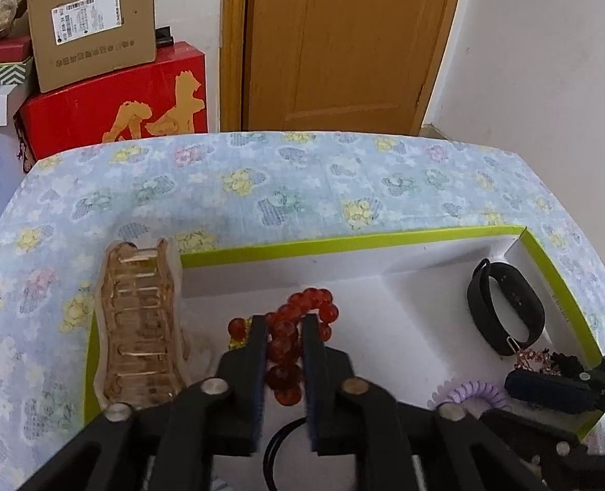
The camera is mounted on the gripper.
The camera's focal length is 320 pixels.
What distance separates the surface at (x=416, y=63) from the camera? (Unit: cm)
~102.8 cm.
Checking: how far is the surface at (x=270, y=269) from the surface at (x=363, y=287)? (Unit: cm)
~5.7 cm.
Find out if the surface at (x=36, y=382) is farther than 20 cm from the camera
No.
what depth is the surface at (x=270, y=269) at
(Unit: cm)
~16.2 cm.
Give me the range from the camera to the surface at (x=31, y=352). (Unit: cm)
~12.1 cm.
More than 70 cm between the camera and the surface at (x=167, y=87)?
No.
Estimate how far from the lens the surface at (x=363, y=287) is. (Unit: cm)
~18.2 cm.
